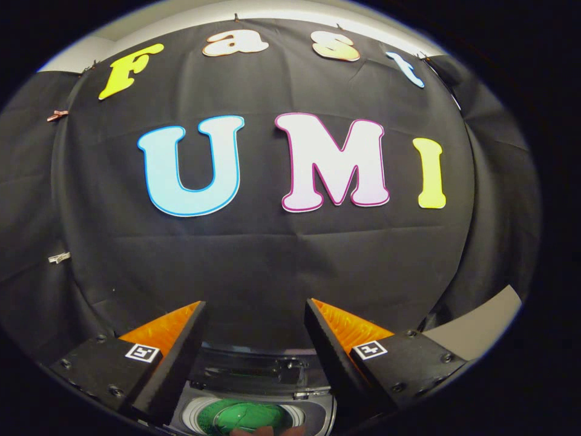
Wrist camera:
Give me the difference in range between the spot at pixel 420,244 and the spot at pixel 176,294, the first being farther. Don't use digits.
One hundred twenty-two millimetres
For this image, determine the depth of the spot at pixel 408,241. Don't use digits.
Six hundred thirty-four millimetres
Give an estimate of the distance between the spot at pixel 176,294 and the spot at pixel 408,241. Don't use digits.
Eight hundred thirty-two millimetres
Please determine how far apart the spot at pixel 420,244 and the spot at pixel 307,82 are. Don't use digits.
Seven hundred fifty-two millimetres
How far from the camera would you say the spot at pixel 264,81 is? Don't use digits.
Four hundred fifty-three millimetres
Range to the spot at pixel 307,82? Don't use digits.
Four hundred seventy-three millimetres
